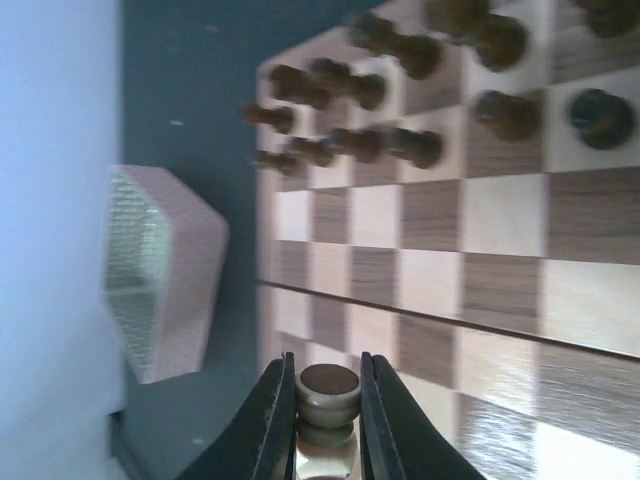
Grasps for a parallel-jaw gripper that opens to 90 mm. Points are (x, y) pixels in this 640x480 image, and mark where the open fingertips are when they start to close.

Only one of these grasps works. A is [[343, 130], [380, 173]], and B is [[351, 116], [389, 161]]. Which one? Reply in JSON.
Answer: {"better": "A", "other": "blocked"}

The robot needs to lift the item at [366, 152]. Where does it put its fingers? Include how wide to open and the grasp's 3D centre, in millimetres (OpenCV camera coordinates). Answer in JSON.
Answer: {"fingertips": [[340, 167], [395, 131]], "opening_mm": 36, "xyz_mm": [24, -43, 185]}

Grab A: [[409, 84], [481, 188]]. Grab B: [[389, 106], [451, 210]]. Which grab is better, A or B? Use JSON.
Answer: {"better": "B", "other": "blocked"}

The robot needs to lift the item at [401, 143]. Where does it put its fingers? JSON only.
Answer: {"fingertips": [[404, 190], [440, 101]]}

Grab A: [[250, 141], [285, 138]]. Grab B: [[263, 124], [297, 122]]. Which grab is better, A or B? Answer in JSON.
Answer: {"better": "B", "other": "blocked"}

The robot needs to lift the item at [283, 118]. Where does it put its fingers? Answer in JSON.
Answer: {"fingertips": [[275, 96], [286, 140]]}

